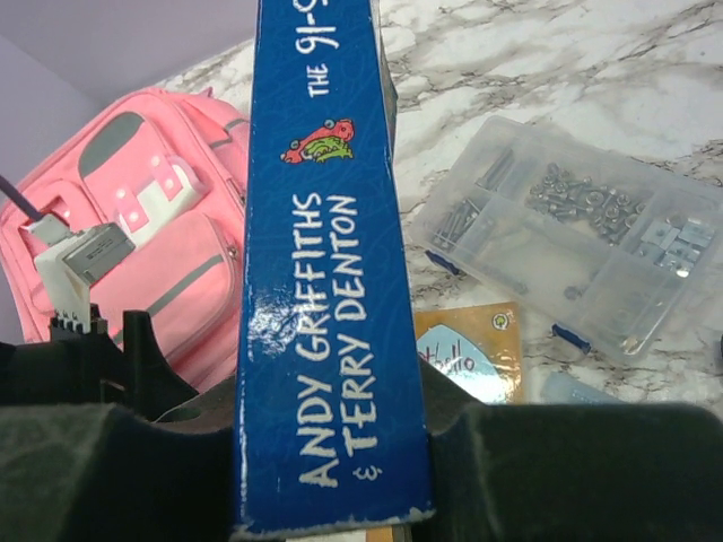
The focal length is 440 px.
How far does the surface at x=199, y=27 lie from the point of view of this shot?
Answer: 27.3 inches
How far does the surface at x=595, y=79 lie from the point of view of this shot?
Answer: 16.1 inches
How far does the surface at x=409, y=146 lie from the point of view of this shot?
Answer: 18.8 inches
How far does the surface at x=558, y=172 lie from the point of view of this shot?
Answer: 15.0 inches
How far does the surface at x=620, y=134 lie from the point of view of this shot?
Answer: 14.9 inches
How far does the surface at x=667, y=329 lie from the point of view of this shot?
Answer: 12.3 inches
